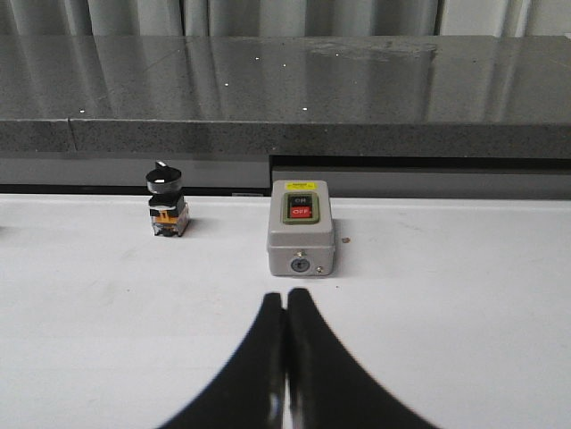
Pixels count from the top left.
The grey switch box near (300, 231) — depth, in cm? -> I'd estimate 37.1 centimetres.
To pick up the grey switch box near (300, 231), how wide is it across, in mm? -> Somewhere near 54 millimetres.
